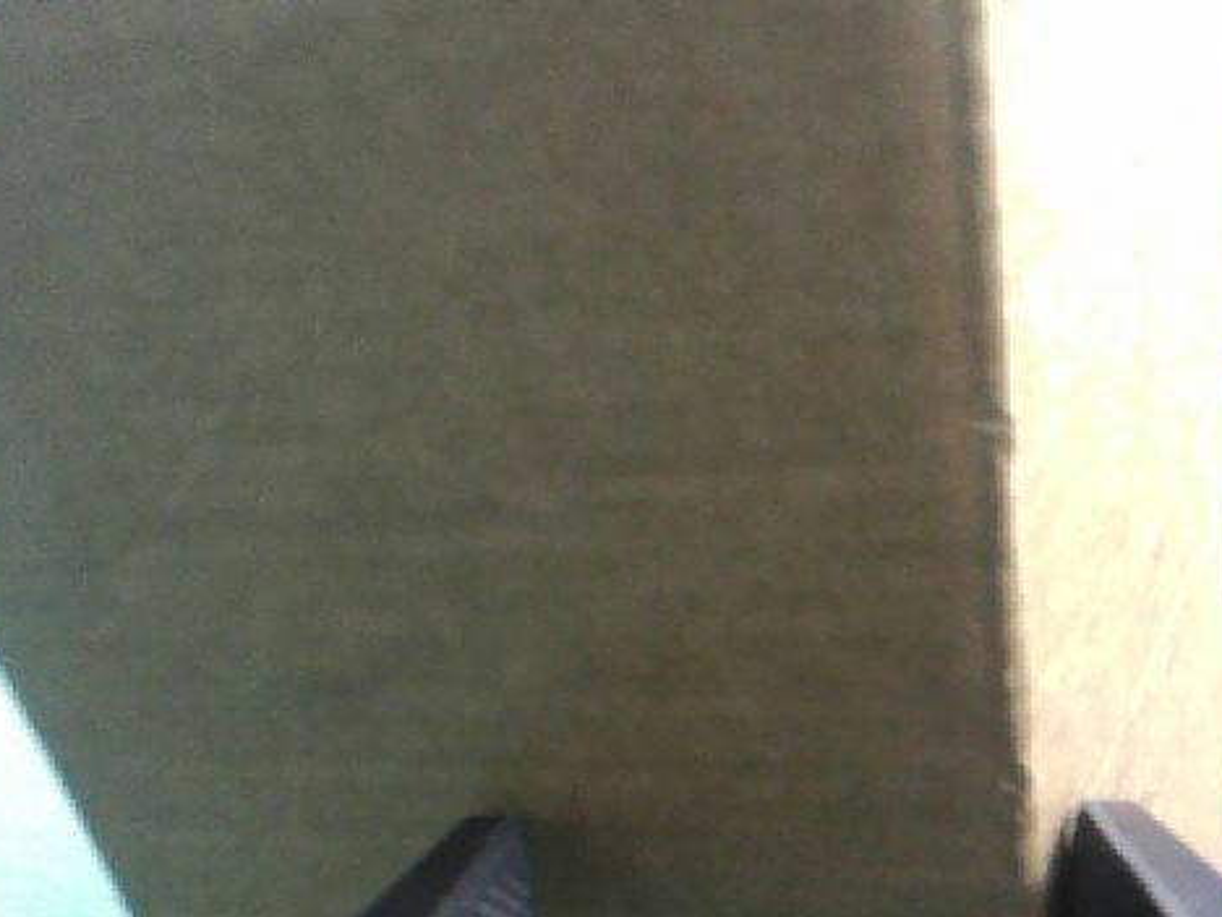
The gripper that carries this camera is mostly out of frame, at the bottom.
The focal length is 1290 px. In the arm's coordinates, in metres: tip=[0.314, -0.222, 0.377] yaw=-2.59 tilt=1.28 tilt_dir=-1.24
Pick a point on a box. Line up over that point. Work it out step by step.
Box: at (617, 471)
Going straight down, the gripper lands at: (809, 900)
Gap right in the image ≈ -0.036 m
Gap up in the image ≈ 0.012 m
Image right, in the arm's axes = (cos(yaw), sin(yaw)) = (cos(-2.59), sin(-2.59)) = (-0.852, -0.524)
Image up, in the arm's axes = (-sin(yaw), cos(yaw)) = (0.524, -0.852)
Move = gap right * image right + gap up * image up = -0.036 * (-0.852, -0.524) + 0.012 * (0.524, -0.852) = (0.037, 0.009) m
New position = tip + move = (0.314, -0.222) + (0.037, 0.009) = (0.351, -0.213) m
Length of the move = sqrt(0.037^2 + 0.009^2) = 0.038 m
Lined up before moving (within 0.02 m)? 0.038 >= 0.02, so no
